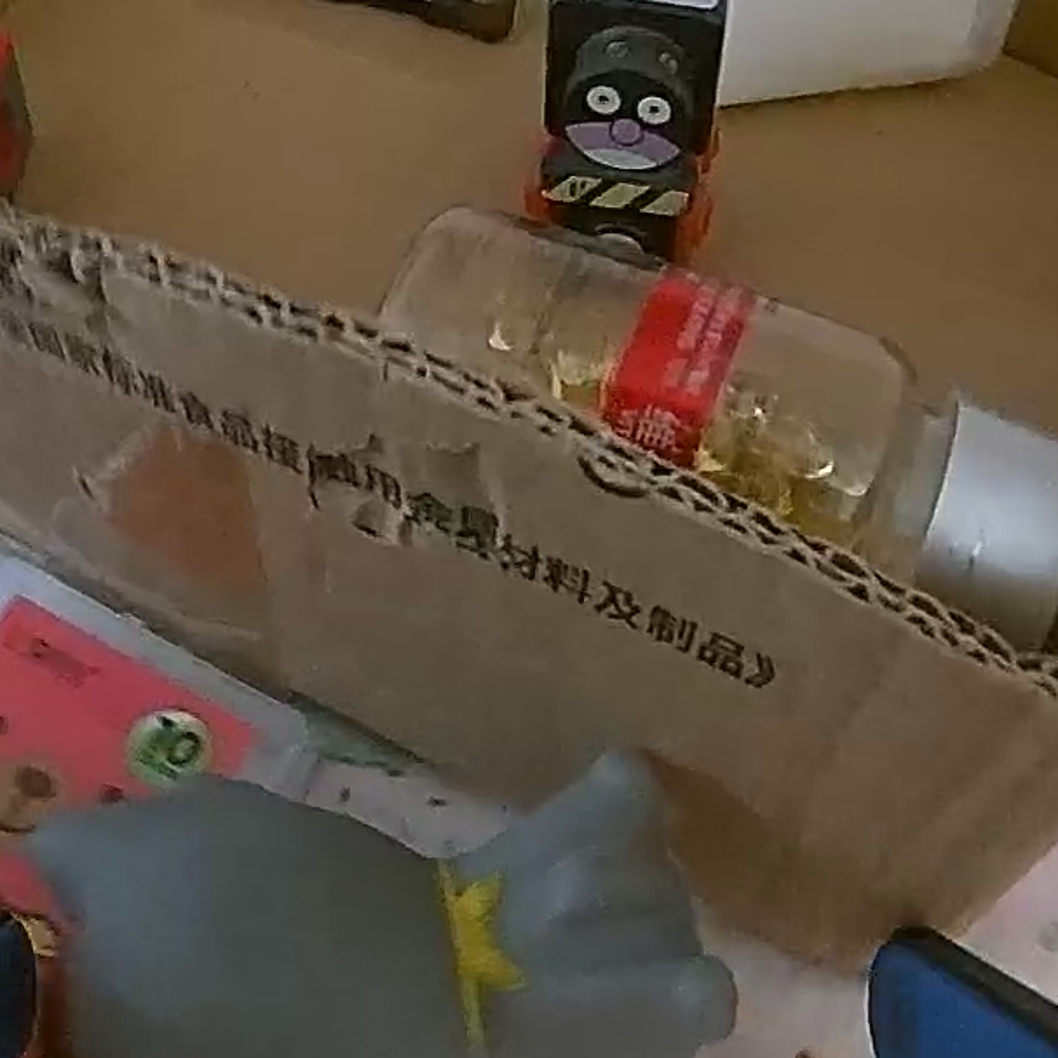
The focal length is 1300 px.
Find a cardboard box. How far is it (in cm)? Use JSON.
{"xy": [504, 515], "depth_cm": 12.6}
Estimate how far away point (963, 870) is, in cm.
13.1
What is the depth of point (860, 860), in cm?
13.8
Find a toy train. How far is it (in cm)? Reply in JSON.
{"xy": [628, 96], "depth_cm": 18.1}
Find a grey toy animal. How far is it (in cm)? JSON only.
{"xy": [365, 969], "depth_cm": 13.1}
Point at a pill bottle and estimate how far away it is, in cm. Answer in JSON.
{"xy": [746, 389], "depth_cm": 14.9}
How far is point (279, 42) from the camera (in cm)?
25.8
